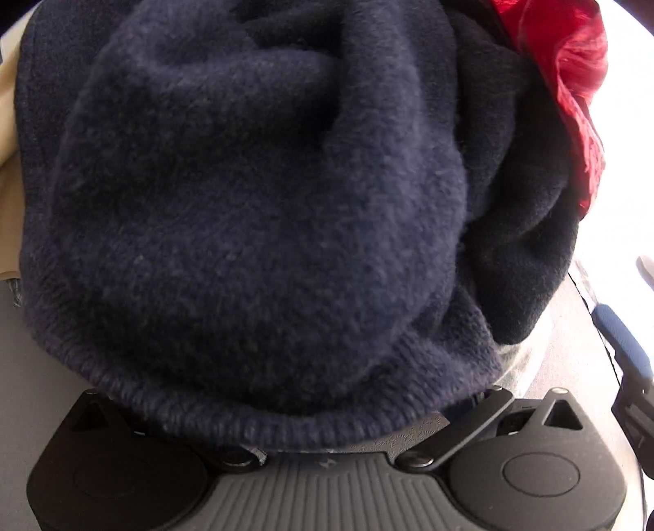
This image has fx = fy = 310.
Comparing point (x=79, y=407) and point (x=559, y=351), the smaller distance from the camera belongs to point (x=79, y=407).
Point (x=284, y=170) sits 64 millimetres from the camera.
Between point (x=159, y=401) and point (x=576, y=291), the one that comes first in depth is point (x=159, y=401).
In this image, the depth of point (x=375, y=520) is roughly 43 millimetres.
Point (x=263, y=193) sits 64 millimetres from the camera.
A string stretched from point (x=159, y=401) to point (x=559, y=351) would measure 422 millimetres.
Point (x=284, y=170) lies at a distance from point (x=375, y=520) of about 73 millimetres.
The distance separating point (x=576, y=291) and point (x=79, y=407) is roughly 547 millimetres.
